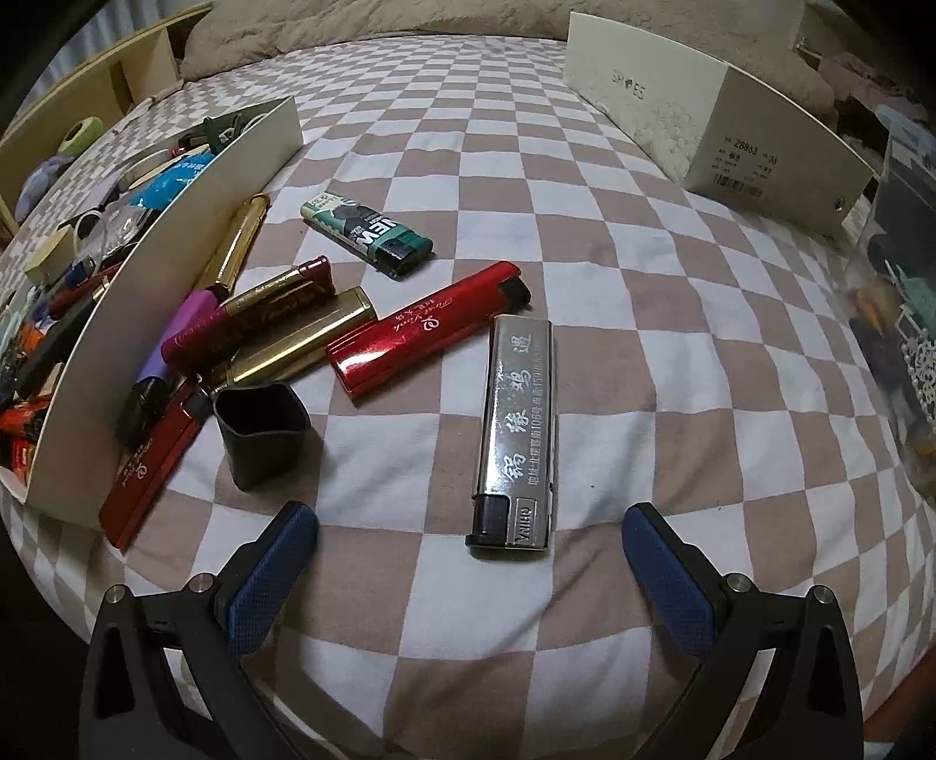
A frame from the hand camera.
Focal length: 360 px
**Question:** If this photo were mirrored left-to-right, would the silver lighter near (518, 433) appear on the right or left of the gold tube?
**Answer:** Left

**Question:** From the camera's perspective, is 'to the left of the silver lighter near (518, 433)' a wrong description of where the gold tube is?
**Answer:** No

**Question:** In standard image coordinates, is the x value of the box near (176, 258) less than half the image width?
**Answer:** Yes

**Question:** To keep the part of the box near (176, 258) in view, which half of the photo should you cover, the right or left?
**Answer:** Right

